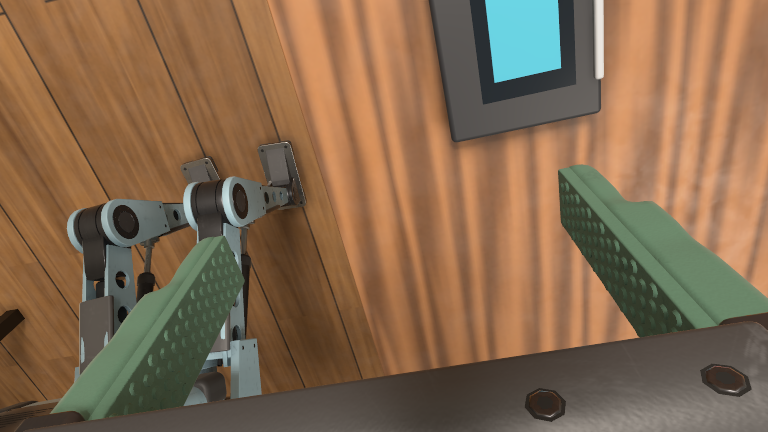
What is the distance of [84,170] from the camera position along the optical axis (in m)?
1.288

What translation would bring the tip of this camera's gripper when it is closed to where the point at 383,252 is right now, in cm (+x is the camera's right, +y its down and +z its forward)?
(-0.3, 3.8, 37.2)

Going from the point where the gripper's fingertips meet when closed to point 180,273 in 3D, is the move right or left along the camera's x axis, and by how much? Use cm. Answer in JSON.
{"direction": "left", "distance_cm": 6.3}

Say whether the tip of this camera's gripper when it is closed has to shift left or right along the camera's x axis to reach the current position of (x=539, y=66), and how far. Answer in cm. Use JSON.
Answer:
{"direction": "right", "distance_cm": 13.5}

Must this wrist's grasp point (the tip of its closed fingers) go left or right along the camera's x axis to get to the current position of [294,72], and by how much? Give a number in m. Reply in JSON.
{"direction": "left", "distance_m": 0.088}

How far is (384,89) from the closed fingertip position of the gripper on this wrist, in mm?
313

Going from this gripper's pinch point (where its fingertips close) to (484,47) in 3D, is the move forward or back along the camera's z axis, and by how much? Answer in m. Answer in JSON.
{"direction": "forward", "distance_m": 0.241}

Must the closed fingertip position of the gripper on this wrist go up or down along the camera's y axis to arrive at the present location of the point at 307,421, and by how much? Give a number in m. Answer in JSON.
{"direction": "down", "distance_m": 0.024}

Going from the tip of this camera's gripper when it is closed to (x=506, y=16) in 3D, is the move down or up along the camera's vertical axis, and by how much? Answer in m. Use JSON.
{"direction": "up", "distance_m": 0.172}

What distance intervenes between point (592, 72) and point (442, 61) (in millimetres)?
134

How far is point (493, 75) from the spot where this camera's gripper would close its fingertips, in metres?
0.299

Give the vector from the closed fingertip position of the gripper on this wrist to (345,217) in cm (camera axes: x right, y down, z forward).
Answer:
(-4.5, -0.3, 35.2)

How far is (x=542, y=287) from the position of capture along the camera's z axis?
54.4cm

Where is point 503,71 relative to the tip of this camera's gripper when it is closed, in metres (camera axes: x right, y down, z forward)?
(0.104, -0.133, 0.250)

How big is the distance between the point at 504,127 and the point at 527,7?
0.338ft

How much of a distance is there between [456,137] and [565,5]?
0.141m

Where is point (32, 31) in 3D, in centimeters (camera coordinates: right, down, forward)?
(-86.8, -45.6, 111.8)

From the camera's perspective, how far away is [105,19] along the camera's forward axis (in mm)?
1102

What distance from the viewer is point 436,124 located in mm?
454

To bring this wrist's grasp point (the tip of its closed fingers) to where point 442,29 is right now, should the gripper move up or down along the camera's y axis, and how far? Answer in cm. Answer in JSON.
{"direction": "up", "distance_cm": 16.4}
